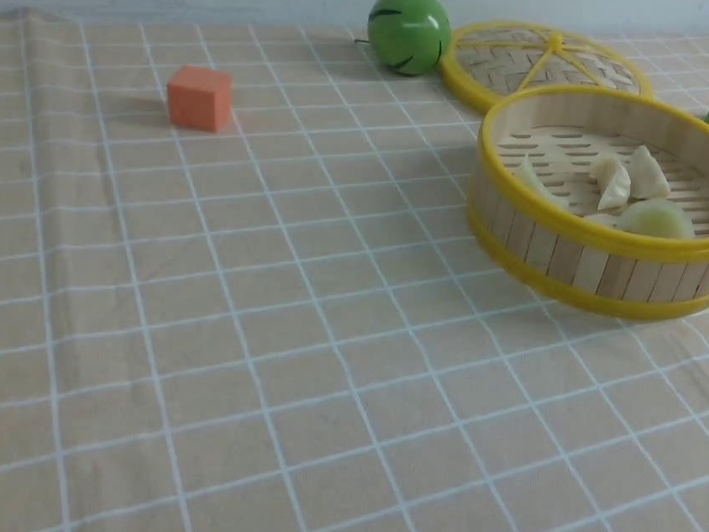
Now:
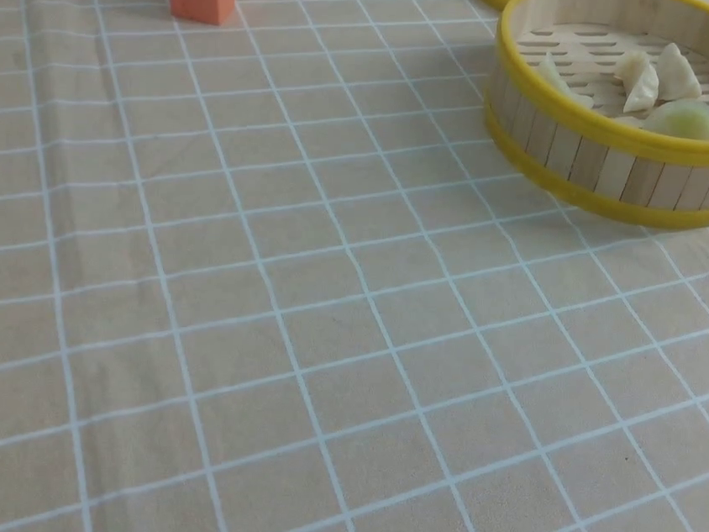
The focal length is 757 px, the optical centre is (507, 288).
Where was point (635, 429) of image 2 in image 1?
[613, 521]
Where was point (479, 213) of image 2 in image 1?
[461, 308]
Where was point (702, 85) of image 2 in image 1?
[671, 183]
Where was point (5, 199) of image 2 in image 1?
[7, 304]
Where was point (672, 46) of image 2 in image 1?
[642, 148]
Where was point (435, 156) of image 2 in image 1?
[420, 254]
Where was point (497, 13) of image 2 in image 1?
[480, 116]
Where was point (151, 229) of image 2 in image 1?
[146, 331]
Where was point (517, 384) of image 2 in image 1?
[498, 477]
